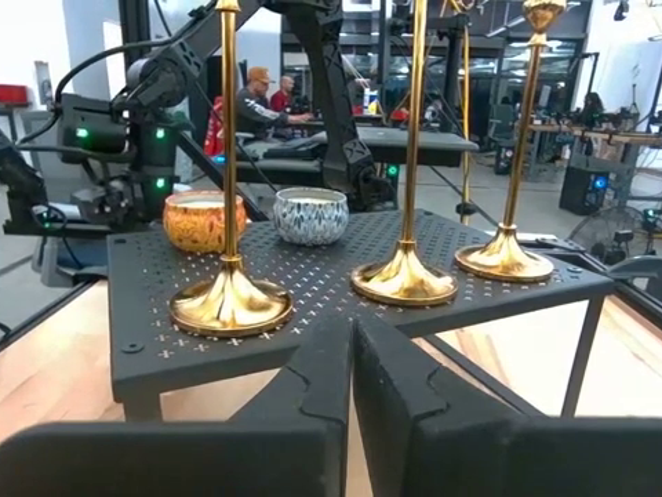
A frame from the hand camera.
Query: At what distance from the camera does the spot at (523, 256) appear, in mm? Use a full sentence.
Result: From where the picture was taken, the spot at (523, 256) is about 322 millimetres away.
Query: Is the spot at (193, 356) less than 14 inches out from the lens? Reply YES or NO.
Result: YES
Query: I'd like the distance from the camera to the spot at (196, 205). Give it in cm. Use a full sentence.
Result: The spot at (196, 205) lies at roughly 32.1 centimetres from the camera.
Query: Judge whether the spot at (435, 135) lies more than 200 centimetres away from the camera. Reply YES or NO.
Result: NO
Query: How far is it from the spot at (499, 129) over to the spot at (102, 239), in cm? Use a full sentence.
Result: The straight-line distance between the spot at (499, 129) and the spot at (102, 239) is 605.2 centimetres.
